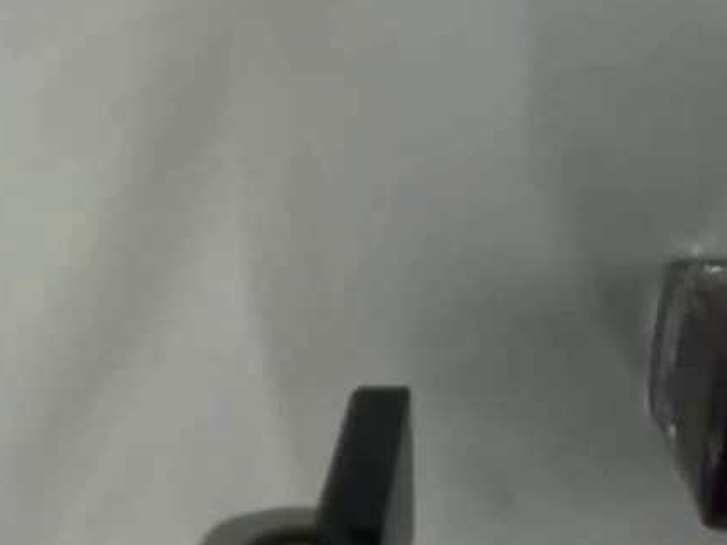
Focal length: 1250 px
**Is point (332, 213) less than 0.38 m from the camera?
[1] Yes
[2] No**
[1] Yes

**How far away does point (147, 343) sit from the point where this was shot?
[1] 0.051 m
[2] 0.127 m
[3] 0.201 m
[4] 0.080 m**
[3] 0.201 m

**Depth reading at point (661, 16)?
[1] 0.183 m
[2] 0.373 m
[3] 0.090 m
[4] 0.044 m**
[1] 0.183 m

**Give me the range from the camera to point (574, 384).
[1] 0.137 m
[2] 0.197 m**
[2] 0.197 m

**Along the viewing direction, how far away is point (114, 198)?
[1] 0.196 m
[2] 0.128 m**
[1] 0.196 m

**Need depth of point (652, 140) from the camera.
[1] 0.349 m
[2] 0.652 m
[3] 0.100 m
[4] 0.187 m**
[4] 0.187 m

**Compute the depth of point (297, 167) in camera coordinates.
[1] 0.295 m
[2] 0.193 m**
[2] 0.193 m

